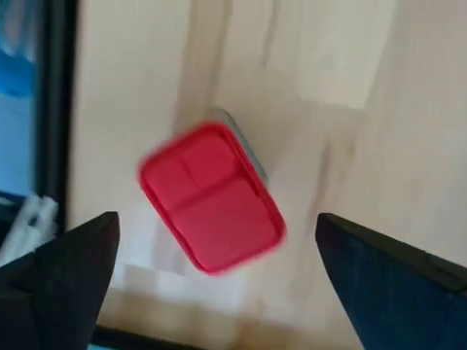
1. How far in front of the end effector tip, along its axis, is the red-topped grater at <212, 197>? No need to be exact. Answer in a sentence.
Along the tool axis, the red-topped grater at <212, 197> sits beyond the tool tip by 0.03 meters.
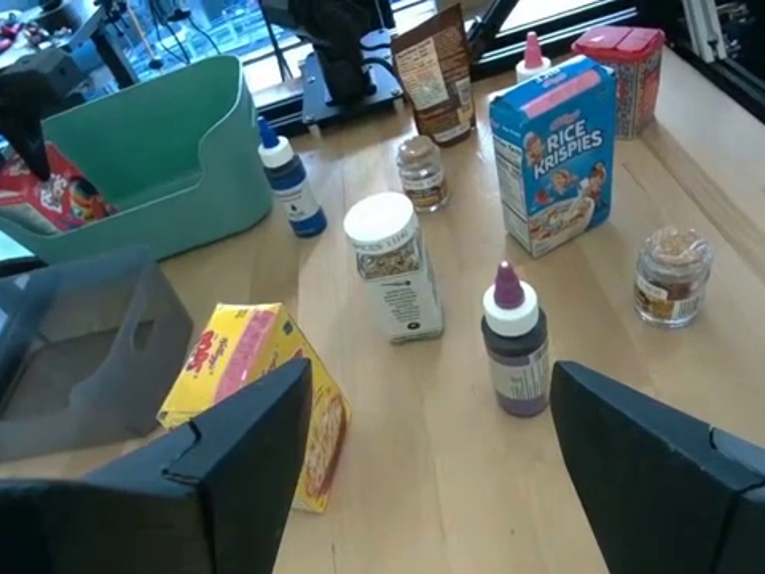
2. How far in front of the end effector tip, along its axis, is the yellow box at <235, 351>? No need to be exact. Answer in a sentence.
Along the tool axis, the yellow box at <235, 351> sits beyond the tool tip by 0.13 meters.
